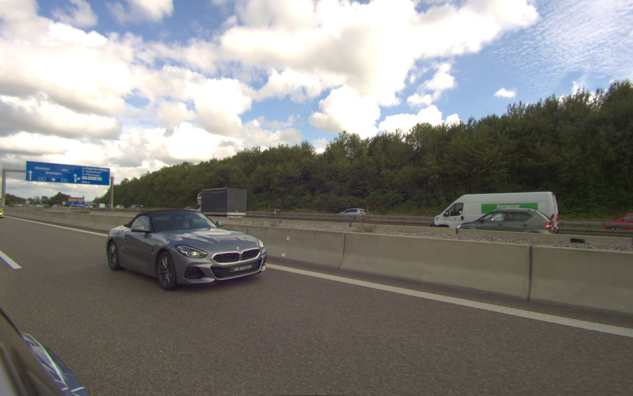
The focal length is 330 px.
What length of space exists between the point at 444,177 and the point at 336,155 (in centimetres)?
2609

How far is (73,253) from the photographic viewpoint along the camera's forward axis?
10.6 meters

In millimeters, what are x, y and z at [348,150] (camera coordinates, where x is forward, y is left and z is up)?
(76000, -8657, 10324)

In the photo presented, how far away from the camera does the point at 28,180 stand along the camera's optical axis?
6605 centimetres

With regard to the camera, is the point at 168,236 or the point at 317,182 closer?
the point at 168,236

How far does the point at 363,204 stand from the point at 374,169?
7347 millimetres

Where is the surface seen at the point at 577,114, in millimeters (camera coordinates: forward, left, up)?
(43900, -35502, 10742)

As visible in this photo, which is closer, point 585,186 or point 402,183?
point 585,186

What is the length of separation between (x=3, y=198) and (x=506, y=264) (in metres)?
85.3

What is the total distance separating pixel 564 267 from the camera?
472 cm

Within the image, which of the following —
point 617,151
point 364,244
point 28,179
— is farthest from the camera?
point 28,179

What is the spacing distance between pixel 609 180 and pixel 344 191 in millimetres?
38142

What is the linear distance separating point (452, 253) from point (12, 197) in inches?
3344

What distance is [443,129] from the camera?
5556 centimetres

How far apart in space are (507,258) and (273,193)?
73.5 metres

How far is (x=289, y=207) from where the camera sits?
67.4 metres

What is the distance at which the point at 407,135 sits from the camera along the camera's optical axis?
221 ft

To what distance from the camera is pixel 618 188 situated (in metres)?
37.3

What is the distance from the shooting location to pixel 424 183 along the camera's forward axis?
54031mm

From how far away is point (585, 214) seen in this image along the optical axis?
466 inches

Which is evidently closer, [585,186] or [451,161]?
[585,186]

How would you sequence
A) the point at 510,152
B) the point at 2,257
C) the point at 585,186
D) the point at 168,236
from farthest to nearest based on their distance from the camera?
the point at 510,152
the point at 585,186
the point at 2,257
the point at 168,236

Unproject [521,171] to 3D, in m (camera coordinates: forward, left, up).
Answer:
(45.94, -29.33, 3.40)
